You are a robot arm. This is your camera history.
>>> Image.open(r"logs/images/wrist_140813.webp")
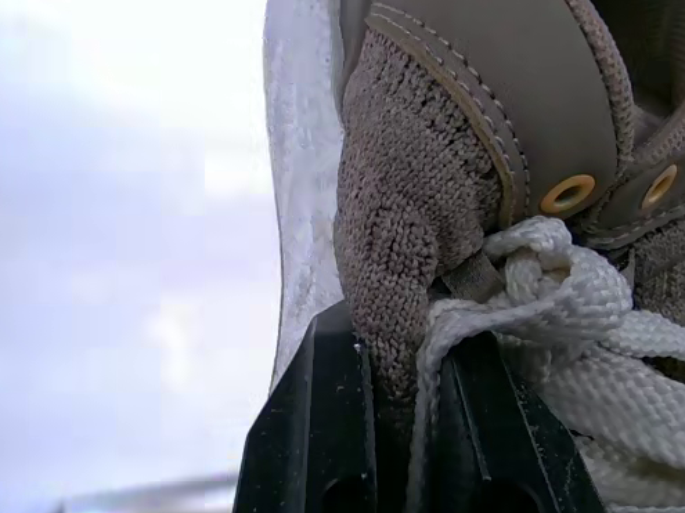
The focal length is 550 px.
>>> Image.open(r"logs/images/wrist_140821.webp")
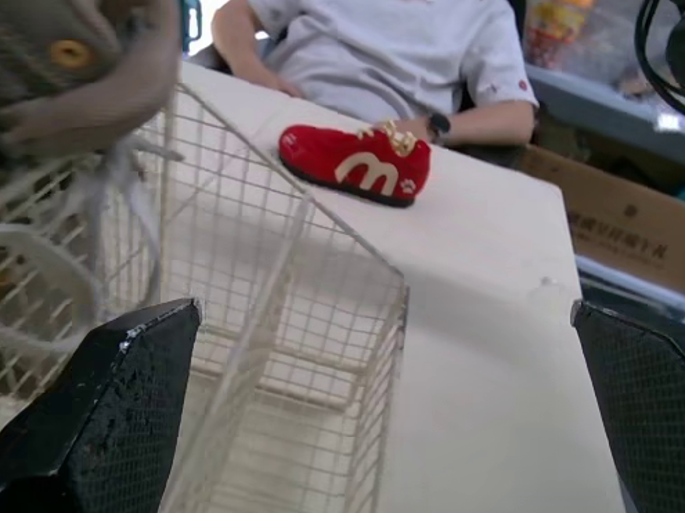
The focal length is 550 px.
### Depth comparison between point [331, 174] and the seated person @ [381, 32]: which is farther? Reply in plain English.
Of point [331, 174] and the seated person @ [381, 32], the one sitting further away is the seated person @ [381, 32].

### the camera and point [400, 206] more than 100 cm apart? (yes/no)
No.

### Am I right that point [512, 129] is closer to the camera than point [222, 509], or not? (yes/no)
No.

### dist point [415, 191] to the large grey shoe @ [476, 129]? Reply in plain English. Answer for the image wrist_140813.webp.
Measured in 3D, the distance from point [415, 191] to the large grey shoe @ [476, 129] is 1.1 cm.

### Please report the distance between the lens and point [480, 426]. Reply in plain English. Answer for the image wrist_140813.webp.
The depth of point [480, 426] is 6.2 cm.

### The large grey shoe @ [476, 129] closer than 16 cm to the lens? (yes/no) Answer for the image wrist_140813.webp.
Yes.

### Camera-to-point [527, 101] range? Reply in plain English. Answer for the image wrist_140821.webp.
The z-distance from the camera to point [527, 101] is 109.8 cm.

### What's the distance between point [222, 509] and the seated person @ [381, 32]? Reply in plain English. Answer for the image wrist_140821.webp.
The segment joining point [222, 509] and the seated person @ [381, 32] has a length of 99.2 cm.

